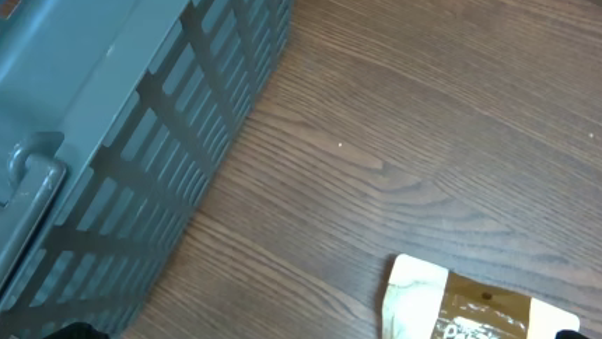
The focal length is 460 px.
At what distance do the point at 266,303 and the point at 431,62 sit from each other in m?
0.277

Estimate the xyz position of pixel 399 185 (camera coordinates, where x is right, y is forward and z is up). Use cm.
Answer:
(9.1, 41.5, -1.5)

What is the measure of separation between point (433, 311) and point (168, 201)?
220 millimetres

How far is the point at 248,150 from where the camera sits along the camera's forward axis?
1.407 ft

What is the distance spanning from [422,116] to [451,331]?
0.644ft

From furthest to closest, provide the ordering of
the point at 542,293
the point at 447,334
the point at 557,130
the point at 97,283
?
the point at 557,130 > the point at 542,293 > the point at 447,334 > the point at 97,283

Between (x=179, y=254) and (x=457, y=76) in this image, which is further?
(x=457, y=76)

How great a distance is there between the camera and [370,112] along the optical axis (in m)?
0.434

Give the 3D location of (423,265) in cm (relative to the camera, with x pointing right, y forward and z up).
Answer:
(10.5, 38.2, -8.2)

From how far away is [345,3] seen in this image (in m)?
0.465

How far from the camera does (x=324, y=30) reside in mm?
458

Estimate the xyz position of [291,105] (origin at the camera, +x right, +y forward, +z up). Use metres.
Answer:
(-0.008, 0.438, 0.060)

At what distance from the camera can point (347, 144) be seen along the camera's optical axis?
1.399 ft

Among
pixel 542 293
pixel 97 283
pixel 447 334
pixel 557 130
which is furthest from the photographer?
pixel 557 130

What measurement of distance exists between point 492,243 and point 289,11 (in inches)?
10.44

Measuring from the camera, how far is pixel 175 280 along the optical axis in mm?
402

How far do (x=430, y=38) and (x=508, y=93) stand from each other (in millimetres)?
93

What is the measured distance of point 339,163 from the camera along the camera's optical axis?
0.422 metres

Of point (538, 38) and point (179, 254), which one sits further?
point (538, 38)

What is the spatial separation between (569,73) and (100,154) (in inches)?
16.93

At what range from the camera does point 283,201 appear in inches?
16.36

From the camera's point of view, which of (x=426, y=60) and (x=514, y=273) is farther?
(x=426, y=60)

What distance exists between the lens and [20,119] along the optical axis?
42.9 centimetres
